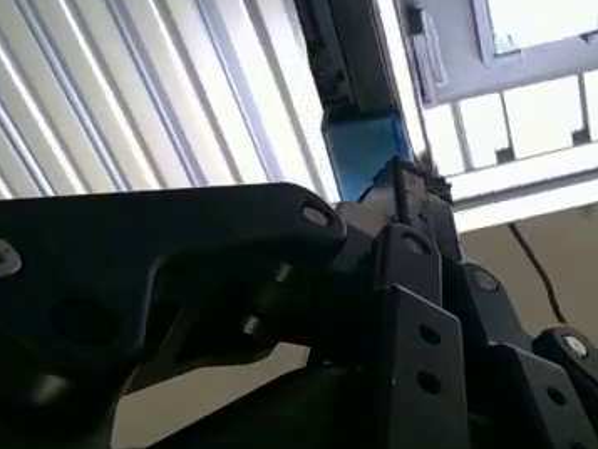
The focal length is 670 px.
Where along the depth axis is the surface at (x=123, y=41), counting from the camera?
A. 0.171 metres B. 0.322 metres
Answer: B
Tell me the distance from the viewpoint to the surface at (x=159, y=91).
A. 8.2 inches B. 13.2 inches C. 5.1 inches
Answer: B
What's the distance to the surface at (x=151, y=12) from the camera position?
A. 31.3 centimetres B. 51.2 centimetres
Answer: A
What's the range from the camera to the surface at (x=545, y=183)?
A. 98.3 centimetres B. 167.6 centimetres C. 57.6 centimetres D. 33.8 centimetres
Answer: D
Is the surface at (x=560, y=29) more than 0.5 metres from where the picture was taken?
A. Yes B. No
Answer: B
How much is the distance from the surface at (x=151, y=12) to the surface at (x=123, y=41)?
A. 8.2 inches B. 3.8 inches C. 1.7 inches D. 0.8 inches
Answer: D
